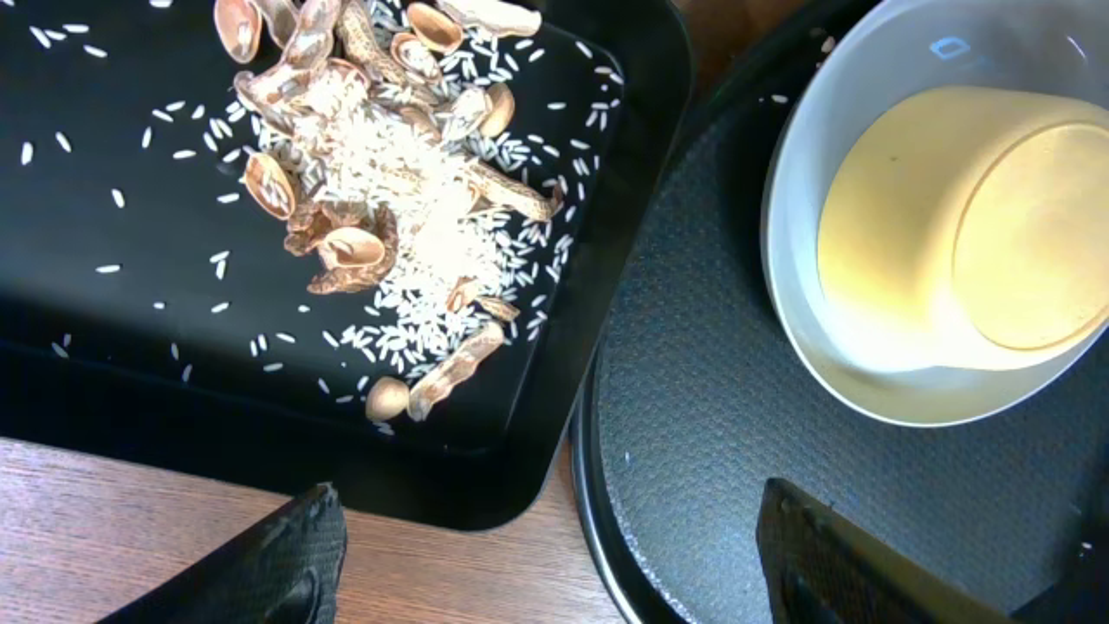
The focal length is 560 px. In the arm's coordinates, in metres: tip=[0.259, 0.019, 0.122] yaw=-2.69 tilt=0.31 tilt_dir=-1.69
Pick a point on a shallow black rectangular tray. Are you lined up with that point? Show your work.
Shallow black rectangular tray: at (245, 425)
Spot straight below the gripper: (496, 336)
Gap right in the image ≈ -0.093 m
Gap up in the image ≈ -0.028 m
Image right, in the arm's axes = (cos(yaw), sin(yaw)) = (cos(-2.69), sin(-2.69)) = (-0.900, -0.436)
Image up, in the arm's axes = (-sin(yaw), cos(yaw)) = (0.436, -0.900)
Move = gap right × image right + gap up × image up = -0.093 × (-0.900, -0.436) + (-0.028) × (0.436, -0.900) = (0.071, 0.066) m
Goal = tip + move = (0.259, 0.019) + (0.071, 0.066) = (0.330, 0.085) m
Distance to move = √(0.071² + 0.066²) = 0.097 m
Lined up (within 0.02 m)? 0.097 ≥ 0.02, so no
